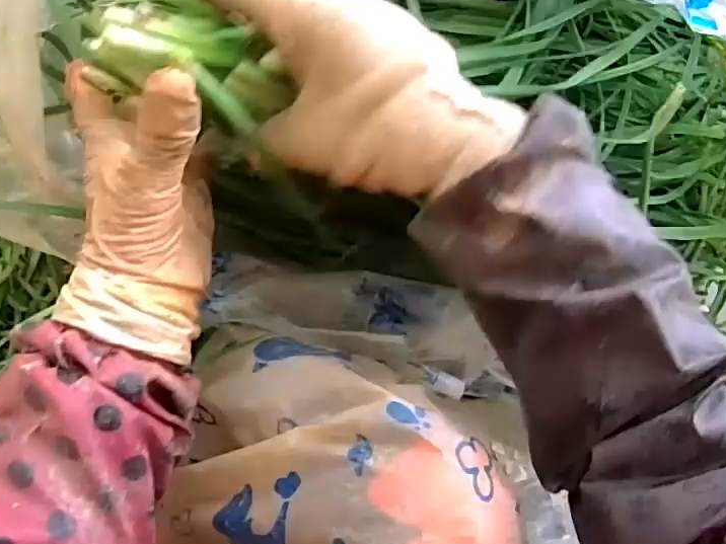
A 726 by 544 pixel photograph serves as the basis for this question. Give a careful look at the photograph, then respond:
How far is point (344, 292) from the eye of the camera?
15.19 inches

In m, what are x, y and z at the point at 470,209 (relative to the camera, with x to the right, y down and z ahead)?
(0.042, -0.023, 0.235)

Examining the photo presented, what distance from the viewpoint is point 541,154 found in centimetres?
22.4

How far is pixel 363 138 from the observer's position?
0.245 m

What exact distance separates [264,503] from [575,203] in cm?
18.1

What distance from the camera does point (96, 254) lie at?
237mm

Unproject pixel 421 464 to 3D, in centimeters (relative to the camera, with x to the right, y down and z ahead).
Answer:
(2.5, 7.1, 22.9)

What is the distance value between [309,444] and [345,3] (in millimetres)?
184

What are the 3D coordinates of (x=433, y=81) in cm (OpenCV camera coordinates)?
(3.2, -7.5, 24.4)

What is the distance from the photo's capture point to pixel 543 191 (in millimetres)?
232

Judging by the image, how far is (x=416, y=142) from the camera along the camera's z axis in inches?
9.45

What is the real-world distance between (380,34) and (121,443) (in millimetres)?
196

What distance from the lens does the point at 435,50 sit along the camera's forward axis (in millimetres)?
259

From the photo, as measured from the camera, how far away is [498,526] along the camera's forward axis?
0.230 meters

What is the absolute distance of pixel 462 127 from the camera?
0.237 m
